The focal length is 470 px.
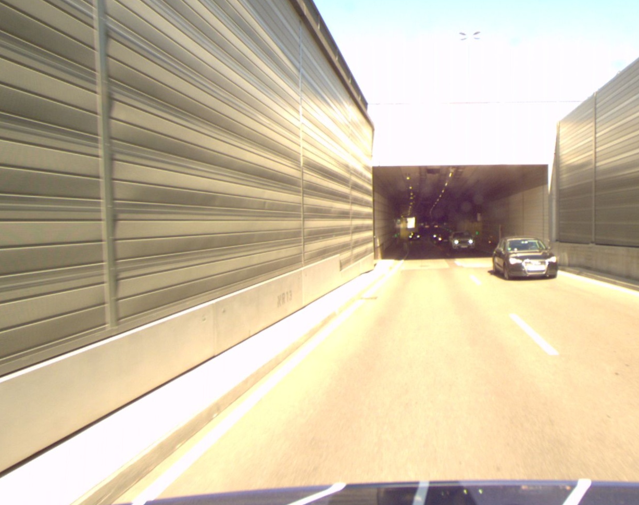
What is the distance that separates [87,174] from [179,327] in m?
1.89

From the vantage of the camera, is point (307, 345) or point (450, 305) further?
point (450, 305)

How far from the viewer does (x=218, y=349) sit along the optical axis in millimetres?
6219

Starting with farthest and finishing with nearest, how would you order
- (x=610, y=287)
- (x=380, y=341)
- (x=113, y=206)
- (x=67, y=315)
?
1. (x=610, y=287)
2. (x=380, y=341)
3. (x=113, y=206)
4. (x=67, y=315)

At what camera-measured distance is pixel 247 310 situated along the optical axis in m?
7.16

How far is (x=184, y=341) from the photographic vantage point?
18.0 feet

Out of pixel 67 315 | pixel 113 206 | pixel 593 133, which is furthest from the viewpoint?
pixel 593 133

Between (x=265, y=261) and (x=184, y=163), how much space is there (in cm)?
280

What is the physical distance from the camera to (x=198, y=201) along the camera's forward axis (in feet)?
19.3

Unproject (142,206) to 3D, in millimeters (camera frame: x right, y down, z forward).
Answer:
(-1555, -429, 4886)

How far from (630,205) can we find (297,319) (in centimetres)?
975

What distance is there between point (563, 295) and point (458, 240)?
24765mm

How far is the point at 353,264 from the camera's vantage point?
636 inches

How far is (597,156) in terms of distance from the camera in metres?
14.4

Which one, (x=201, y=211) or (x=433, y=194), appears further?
(x=433, y=194)

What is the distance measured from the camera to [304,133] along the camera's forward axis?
1030 cm

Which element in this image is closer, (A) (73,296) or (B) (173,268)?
(A) (73,296)

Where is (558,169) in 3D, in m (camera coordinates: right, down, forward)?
(10.78, -3.73, 19.52)

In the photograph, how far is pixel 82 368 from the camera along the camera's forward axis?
415cm

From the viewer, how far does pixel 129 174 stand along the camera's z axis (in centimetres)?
472

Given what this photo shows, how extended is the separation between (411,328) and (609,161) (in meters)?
9.83

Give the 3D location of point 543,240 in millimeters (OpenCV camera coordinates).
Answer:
(10763, -560, 20859)

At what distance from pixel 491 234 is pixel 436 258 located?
469 inches
